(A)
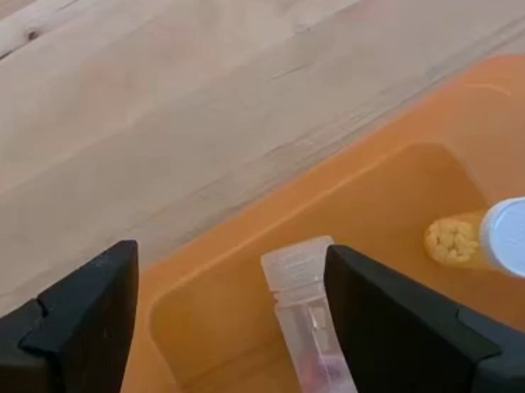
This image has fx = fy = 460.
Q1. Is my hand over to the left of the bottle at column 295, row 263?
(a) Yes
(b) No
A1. (a)

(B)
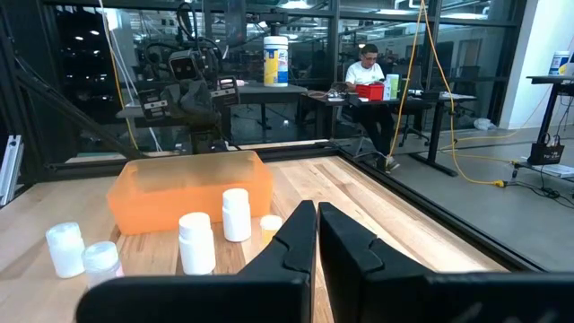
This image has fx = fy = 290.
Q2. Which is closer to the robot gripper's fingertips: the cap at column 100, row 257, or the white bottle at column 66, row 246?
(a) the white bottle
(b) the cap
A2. (b)

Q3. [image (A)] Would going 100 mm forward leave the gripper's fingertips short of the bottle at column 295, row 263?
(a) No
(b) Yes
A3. (a)

